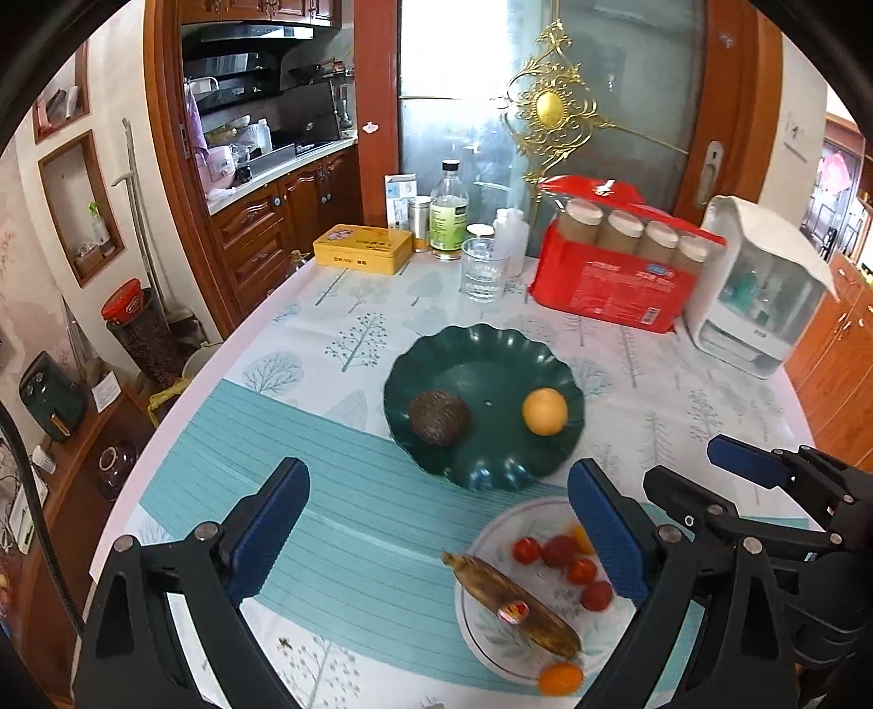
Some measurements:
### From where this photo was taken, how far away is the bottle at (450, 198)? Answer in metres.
The bottle at (450, 198) sits 0.564 metres from the camera.

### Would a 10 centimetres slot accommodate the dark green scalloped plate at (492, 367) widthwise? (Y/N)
N

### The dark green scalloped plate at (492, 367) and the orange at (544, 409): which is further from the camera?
Between the orange at (544, 409) and the dark green scalloped plate at (492, 367), the one that lies farther from the camera is the dark green scalloped plate.

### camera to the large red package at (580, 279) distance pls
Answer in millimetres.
The large red package at (580, 279) appears at a camera distance of 476 millimetres.

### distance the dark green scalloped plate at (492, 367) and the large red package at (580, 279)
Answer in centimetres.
The actual distance between the dark green scalloped plate at (492, 367) and the large red package at (580, 279) is close to 20.7 centimetres.

